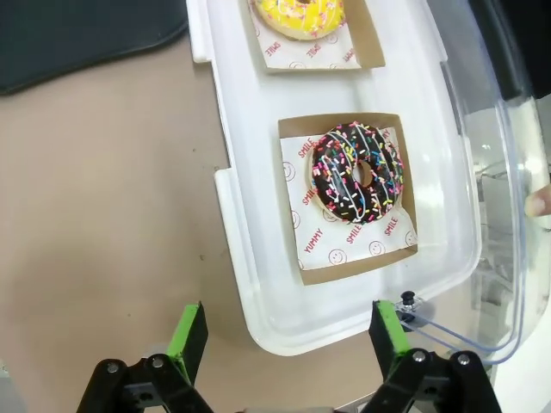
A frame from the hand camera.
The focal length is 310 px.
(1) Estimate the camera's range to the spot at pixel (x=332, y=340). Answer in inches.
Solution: 10.9 in
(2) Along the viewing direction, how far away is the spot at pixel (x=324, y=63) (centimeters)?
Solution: 28.7 cm
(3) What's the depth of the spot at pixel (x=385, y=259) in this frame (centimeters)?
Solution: 28.8 cm
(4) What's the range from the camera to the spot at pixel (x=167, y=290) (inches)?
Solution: 10.4 in
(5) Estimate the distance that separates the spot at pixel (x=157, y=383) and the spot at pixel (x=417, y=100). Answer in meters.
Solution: 0.368 m
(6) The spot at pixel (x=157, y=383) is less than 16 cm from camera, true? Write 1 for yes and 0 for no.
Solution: 1
